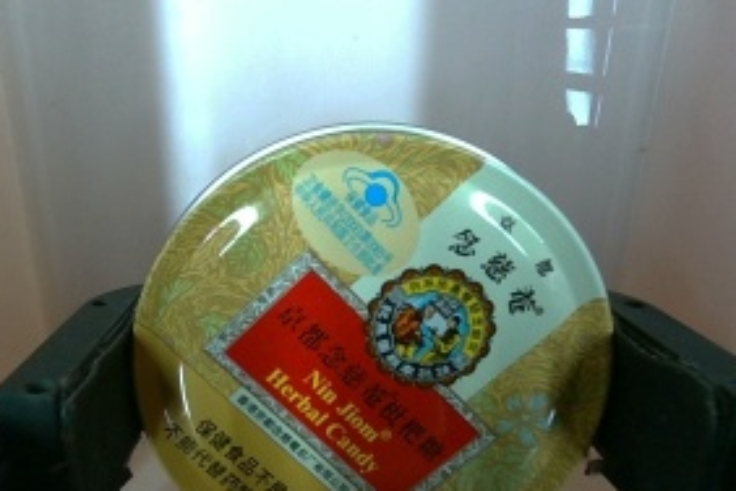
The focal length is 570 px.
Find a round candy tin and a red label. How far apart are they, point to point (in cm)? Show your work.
Round candy tin: at (374, 317), depth ≈ 6.8 cm
Red label: at (390, 427), depth ≈ 7.2 cm
Offset across the image ≈ 1.4 cm
Depth offset = 7.2 - 6.8 = 0.4 cm
Total distance = √(offset across the image² + depth offset²) = √(1.4² + 0.4²) = 1.5 cm
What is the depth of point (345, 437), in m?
0.07
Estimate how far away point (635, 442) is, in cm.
7.3
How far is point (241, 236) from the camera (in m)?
0.07
